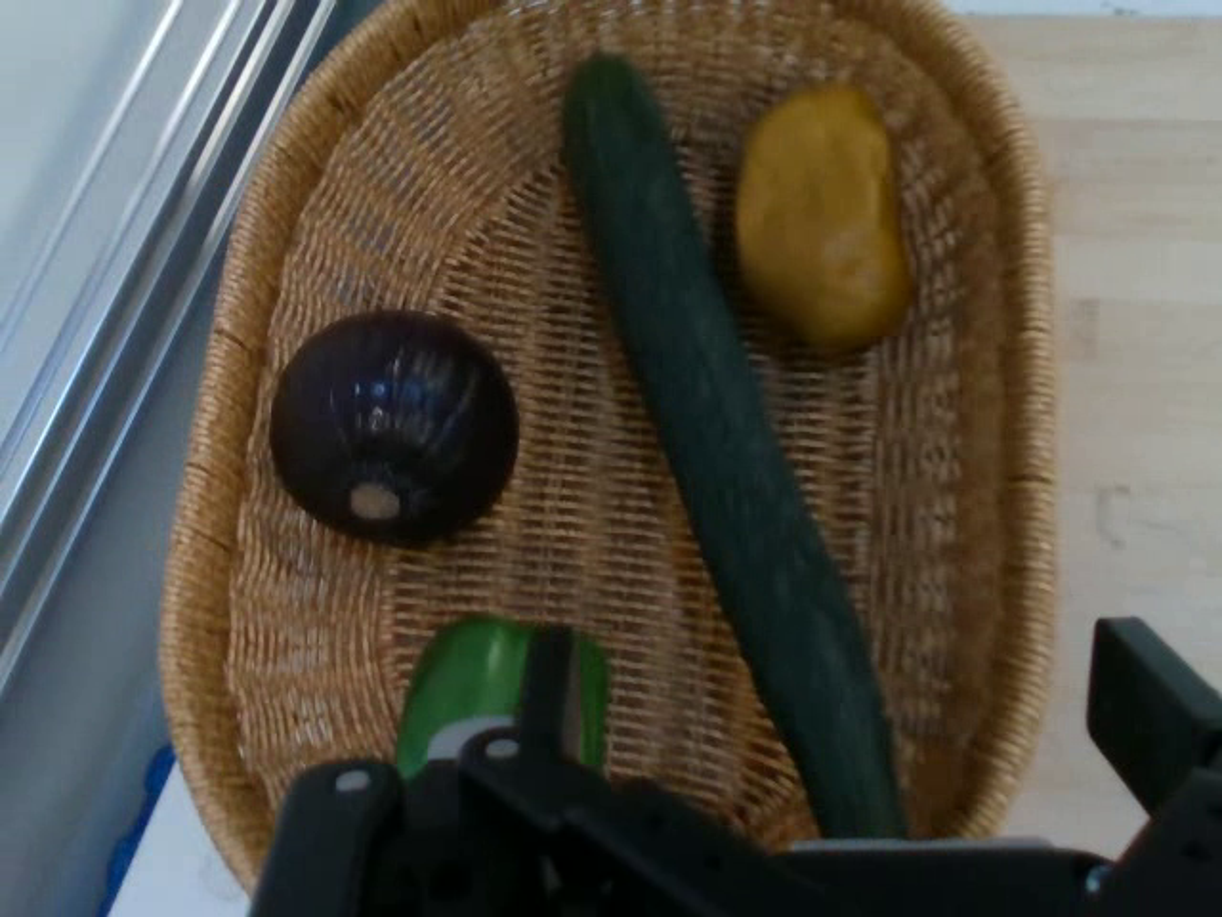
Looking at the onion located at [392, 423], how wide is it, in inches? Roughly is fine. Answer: About 3 in across.
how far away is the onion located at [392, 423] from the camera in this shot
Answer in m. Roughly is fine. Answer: Its depth is about 0.36 m.
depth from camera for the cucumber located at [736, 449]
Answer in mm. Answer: Roughly 357 mm from the viewpoint.
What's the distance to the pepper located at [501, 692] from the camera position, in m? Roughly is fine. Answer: Roughly 0.33 m from the viewpoint.
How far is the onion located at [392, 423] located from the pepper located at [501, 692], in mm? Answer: Estimated: 89 mm.
